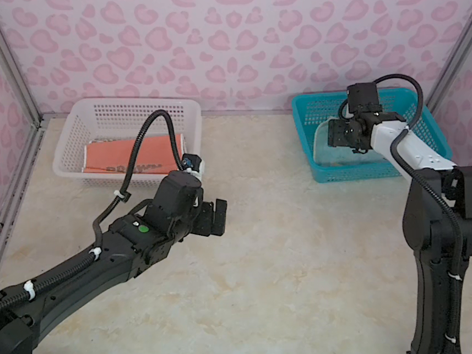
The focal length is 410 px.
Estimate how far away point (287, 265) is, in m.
0.928
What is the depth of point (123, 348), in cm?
82.2
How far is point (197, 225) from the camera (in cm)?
74.8
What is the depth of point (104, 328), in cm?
84.7
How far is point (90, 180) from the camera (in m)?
1.014
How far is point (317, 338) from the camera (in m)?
0.833
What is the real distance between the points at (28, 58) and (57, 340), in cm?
71.4
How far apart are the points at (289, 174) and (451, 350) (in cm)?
54.6
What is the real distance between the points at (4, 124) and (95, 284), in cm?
76.9
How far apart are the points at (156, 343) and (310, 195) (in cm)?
50.7
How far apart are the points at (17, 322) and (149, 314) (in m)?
0.469
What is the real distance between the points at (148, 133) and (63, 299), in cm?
26.0
